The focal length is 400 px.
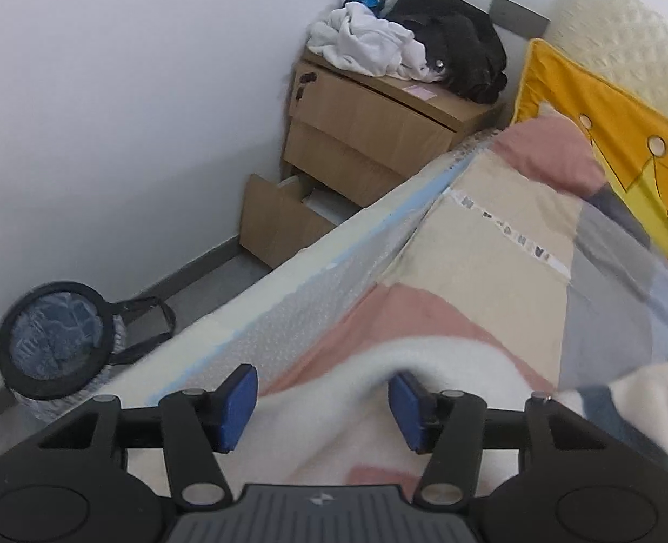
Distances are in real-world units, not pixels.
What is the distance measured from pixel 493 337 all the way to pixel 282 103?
2.587ft

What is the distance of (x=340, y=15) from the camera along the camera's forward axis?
75.5cm

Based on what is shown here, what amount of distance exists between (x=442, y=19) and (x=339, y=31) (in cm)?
27.9

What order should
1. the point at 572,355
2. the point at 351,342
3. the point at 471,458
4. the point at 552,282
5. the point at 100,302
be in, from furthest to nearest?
1. the point at 100,302
2. the point at 552,282
3. the point at 572,355
4. the point at 351,342
5. the point at 471,458

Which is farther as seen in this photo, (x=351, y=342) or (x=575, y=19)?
(x=575, y=19)

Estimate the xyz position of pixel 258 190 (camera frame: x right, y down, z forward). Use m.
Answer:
(-0.189, -0.202, 0.993)

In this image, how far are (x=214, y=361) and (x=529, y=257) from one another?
0.382 metres

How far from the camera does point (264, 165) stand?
101.9 cm

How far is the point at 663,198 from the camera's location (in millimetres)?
650

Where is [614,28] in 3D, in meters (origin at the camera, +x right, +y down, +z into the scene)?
(0.686, -0.594, 0.675)

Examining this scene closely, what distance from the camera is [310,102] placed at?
882 mm

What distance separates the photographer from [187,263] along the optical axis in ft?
3.261

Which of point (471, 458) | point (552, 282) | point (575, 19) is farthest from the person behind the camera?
point (575, 19)

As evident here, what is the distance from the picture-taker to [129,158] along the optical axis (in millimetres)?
660

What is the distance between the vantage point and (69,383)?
1.687ft

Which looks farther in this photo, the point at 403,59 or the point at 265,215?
the point at 265,215

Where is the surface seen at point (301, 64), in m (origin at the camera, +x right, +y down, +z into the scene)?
(-0.070, -0.468, 0.836)

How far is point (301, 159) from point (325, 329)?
77.9 centimetres

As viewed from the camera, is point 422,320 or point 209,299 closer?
point 422,320

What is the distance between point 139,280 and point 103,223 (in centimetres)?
21.6

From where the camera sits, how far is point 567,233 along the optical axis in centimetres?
55.0

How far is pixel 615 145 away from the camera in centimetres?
68.1

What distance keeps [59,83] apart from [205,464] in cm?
63.0
